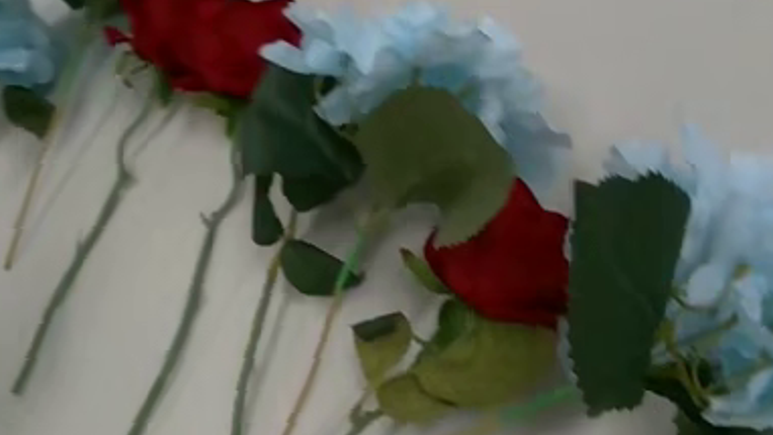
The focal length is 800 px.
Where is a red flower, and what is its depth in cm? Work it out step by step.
Position in the image: (506, 253)
Edge pixels: (469, 306), (560, 215)
Size in the image = sqrt((560 - 469)^2 + (306 - 215)^2) = 129 px
Actual size: about 6.2 cm
Depth = focal length * actual size / size in the image = 800 * 6.2 / 129 = 38.4 cm
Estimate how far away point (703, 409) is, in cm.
29.3
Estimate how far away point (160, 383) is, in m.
0.49
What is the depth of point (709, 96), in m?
0.41
